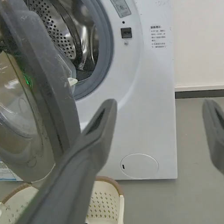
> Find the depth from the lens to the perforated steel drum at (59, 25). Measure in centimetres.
Roughly 86.1 cm.
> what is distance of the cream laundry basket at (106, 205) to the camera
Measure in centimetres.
59.8 cm, roughly.
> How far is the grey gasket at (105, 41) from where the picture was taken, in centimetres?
It's 46.8 cm away.
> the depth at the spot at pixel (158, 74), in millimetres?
Somewhere near 466 mm.
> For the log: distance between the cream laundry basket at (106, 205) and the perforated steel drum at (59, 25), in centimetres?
The distance is about 66.6 cm.
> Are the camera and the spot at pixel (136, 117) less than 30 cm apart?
no
